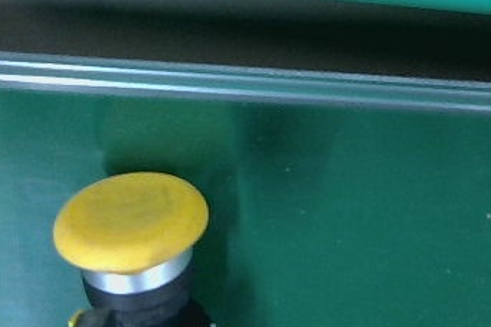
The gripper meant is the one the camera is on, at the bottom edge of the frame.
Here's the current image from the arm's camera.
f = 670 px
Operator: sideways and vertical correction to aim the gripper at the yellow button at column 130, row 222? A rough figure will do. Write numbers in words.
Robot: left forty-six millimetres; up twenty millimetres
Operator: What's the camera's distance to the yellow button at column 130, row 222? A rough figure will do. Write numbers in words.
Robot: one hundred seventy millimetres
